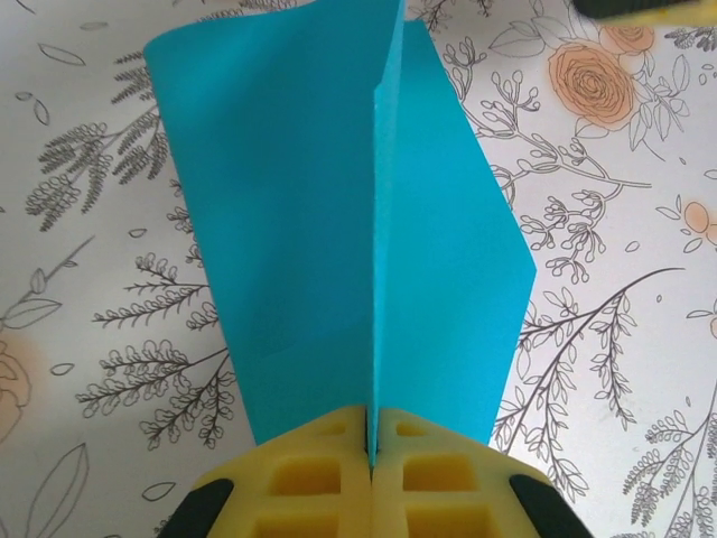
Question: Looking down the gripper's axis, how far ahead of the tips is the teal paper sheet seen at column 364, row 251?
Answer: 45 mm

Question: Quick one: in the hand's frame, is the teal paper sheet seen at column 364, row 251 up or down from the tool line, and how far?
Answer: up by 22 mm

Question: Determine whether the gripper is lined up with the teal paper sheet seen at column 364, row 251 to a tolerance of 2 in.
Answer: yep

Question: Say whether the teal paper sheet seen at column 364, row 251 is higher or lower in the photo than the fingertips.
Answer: higher

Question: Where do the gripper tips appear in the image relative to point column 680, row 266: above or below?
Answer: below

